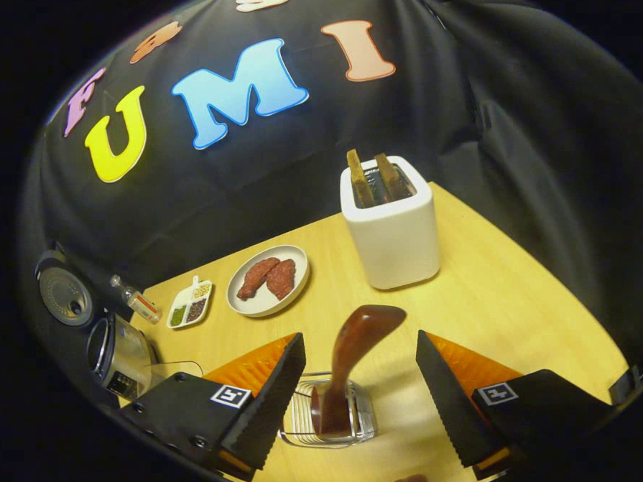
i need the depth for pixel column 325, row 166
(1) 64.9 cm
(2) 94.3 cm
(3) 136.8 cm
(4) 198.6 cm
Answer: 1
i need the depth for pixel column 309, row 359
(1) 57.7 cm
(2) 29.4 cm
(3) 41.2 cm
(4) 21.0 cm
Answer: 2
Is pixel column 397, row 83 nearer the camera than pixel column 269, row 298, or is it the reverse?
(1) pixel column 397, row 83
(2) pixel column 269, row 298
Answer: 2
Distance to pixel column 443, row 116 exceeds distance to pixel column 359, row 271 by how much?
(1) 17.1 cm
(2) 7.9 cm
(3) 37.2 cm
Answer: 1
